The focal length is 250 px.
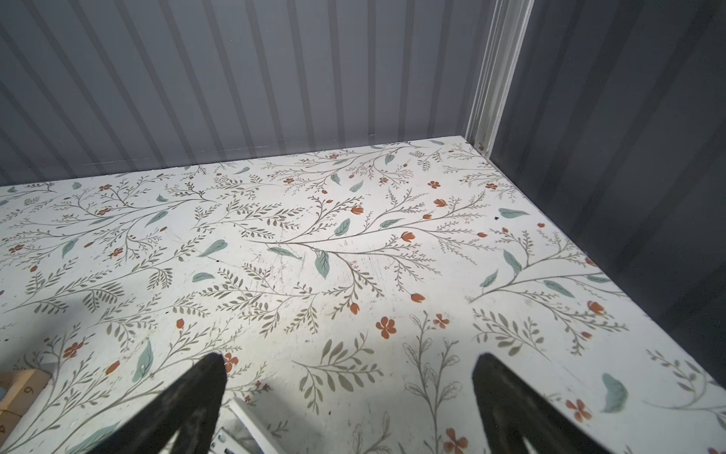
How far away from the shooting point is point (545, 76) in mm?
339

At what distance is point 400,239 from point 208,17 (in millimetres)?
390

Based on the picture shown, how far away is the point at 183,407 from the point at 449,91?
50.9 centimetres

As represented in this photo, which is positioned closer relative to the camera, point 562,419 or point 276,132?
point 562,419

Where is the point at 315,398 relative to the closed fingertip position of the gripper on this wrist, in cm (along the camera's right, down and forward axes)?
(-2.3, 6.5, 8.3)

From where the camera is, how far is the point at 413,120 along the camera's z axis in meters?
0.472

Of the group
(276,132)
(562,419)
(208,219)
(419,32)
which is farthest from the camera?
(276,132)

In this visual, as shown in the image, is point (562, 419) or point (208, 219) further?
point (208, 219)

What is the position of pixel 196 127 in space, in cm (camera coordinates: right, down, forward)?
(-26.9, -15.4, 44.6)

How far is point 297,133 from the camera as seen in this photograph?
469 mm

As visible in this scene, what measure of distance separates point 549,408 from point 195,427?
100 millimetres

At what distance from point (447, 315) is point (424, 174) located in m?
0.215

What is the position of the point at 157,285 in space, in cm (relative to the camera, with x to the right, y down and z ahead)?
(-19.6, 6.1, 25.8)

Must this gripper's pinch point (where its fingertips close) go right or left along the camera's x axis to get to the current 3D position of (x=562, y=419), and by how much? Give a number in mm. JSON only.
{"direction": "right", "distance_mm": 55}

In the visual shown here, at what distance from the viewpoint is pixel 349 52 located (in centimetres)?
39.7

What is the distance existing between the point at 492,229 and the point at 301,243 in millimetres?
217

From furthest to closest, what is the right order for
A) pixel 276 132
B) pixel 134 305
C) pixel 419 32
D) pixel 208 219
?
pixel 276 132, pixel 419 32, pixel 208 219, pixel 134 305

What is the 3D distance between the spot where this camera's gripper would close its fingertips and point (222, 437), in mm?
112

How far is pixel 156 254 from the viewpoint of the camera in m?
0.291

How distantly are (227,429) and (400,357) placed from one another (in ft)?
0.413

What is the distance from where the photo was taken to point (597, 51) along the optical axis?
0.885 ft

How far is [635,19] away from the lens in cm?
23.4

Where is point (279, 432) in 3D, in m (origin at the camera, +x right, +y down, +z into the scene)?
(-0.046, 0.128, 0.164)

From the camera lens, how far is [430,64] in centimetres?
41.8

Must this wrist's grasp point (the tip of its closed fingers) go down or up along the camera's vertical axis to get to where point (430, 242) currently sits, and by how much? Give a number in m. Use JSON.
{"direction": "up", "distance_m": 0.029}

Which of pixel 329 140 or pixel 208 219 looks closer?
pixel 208 219

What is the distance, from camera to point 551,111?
1.101 ft
